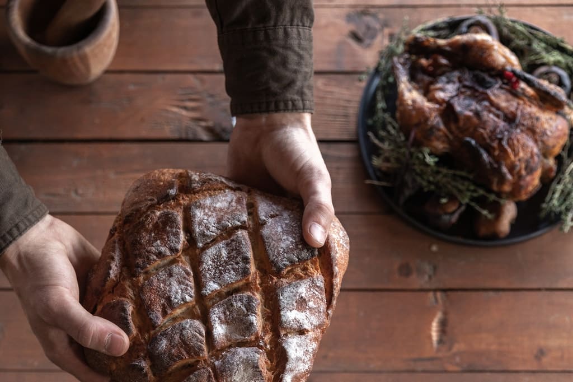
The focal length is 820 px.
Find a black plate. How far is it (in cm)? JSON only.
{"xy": [463, 226], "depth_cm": 96.1}
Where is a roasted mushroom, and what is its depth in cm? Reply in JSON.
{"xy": [497, 220], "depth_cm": 93.1}
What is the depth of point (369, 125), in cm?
100.3
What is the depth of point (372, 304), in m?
0.961
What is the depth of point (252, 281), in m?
0.728
